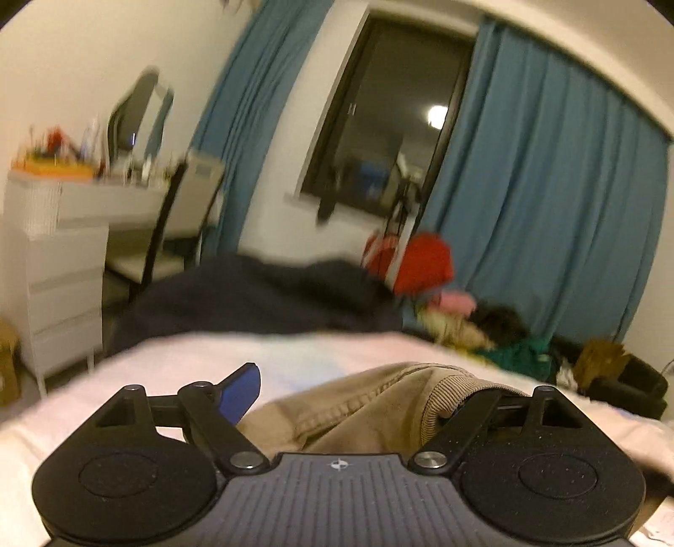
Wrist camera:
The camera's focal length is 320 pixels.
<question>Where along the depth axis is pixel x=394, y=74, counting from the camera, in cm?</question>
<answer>I'd estimate 156.8 centimeters.</answer>
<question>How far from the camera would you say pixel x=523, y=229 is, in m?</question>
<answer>That's 1.452 meters.</answer>
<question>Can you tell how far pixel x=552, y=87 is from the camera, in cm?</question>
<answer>122.1 centimeters.</answer>
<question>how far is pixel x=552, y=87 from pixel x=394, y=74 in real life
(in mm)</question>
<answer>It's about 982 millimeters.</answer>
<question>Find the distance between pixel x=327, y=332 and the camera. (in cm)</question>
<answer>Roughly 57.1 centimeters from the viewpoint.</answer>
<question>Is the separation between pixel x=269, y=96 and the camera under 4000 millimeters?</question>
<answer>Yes</answer>
